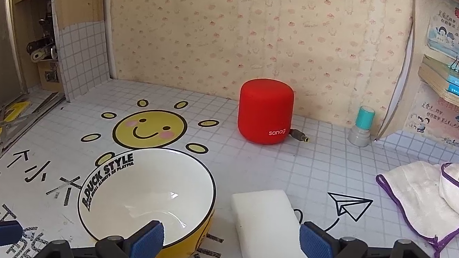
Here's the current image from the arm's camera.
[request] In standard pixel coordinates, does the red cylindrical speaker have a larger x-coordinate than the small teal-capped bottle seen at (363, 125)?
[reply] no
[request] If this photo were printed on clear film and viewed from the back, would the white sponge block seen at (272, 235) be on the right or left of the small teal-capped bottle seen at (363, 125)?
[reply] right
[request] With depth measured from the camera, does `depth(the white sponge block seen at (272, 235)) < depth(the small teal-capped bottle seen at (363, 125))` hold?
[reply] yes
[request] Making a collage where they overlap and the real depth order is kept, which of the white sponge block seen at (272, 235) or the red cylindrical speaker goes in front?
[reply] the white sponge block
